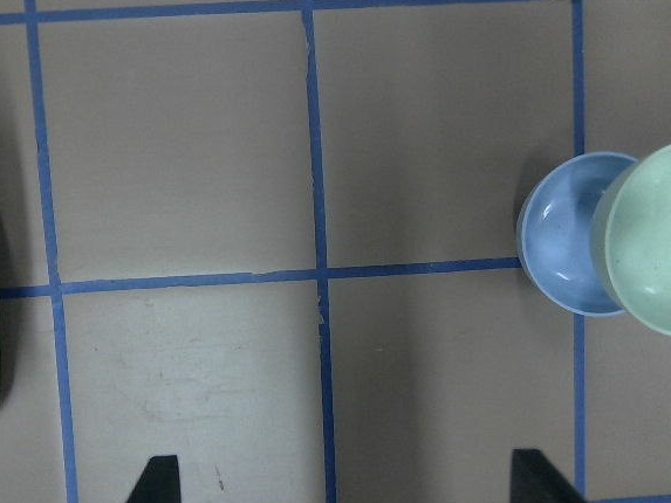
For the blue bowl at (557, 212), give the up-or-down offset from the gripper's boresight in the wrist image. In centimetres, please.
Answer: That's 7.2 centimeters up, gripper frame.
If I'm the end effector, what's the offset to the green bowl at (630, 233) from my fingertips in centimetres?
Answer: 27.2 centimeters to the right, 5.4 centimeters up and 31.9 centimeters forward, gripper frame.
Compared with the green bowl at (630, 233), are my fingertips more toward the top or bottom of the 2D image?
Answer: The fingertips are nearer the bottom of the 2D image than the green bowl at (630, 233).
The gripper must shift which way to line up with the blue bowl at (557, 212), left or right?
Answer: Should be right.
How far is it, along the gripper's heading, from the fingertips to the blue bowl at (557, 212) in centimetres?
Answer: Looks like 34.4 centimeters.
